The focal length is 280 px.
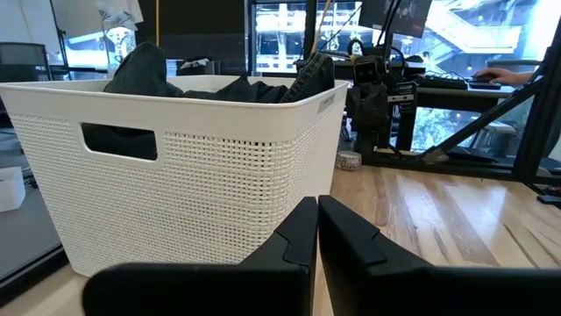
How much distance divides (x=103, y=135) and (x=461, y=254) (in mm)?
483

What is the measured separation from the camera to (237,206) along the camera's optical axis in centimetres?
23.3

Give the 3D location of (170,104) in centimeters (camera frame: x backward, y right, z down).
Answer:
(-21.8, -8.7, -4.4)

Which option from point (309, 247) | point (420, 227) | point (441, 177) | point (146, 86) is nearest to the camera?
point (309, 247)

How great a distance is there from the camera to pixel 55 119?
262 mm

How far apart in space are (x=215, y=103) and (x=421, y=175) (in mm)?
630

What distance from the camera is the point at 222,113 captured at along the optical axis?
20.8cm

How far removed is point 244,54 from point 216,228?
326.2cm

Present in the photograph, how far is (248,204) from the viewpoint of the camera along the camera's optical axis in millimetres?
229

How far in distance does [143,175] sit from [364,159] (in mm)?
606

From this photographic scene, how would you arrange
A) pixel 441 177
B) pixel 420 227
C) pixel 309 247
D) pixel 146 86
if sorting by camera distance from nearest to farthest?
1. pixel 309 247
2. pixel 146 86
3. pixel 420 227
4. pixel 441 177

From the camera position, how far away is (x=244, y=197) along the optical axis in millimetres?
228

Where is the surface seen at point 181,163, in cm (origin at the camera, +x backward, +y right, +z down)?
(-23.5, -8.4, 0.3)

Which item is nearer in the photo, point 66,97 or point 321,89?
point 66,97

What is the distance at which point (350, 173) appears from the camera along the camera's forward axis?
68.7 cm

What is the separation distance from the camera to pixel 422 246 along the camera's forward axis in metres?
0.41

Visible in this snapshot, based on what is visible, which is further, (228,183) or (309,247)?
(228,183)

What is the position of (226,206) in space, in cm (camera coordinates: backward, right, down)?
(-23.6, -4.7, 3.8)

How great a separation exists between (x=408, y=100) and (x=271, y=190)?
0.48 meters

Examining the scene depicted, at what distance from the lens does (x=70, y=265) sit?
36.0 cm

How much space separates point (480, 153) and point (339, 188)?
52.9 cm

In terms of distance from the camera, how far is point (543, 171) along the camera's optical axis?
2.227 ft
